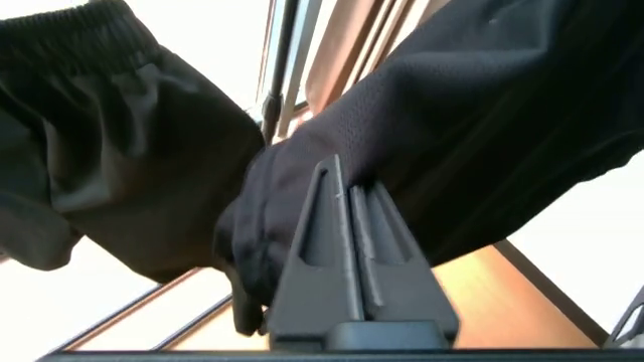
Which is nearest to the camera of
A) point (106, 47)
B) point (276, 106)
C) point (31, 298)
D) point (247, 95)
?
point (106, 47)

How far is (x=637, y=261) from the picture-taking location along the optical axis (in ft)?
3.593

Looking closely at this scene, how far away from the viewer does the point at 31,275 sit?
1042 mm

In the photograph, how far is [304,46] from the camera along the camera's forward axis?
1174 millimetres

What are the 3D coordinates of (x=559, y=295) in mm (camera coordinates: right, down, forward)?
(1016, 481, 1348)

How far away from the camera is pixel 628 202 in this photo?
1042 mm

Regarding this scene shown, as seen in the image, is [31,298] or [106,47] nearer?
[106,47]

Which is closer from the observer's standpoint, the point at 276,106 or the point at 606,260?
the point at 276,106

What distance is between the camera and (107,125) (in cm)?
21.6

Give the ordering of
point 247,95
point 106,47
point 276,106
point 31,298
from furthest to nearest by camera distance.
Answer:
point 247,95 > point 31,298 > point 276,106 > point 106,47

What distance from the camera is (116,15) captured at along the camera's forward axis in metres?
0.180

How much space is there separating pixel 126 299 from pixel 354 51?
47.20 inches

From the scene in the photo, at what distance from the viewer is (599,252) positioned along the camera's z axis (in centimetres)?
117.6

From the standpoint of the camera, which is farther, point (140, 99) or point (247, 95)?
point (247, 95)

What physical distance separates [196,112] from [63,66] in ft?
0.256

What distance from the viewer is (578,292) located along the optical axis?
130.3 centimetres

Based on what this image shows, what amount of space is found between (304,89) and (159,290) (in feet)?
3.362

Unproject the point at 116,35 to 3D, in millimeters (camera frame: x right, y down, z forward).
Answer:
(-115, -83, 184)

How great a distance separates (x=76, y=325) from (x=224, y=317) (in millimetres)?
443

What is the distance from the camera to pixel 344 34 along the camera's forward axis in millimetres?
1208

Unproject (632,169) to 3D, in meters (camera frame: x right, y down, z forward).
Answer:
(0.975, -0.035, 0.997)

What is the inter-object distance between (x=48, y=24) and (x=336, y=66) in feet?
4.029

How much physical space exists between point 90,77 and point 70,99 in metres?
0.038
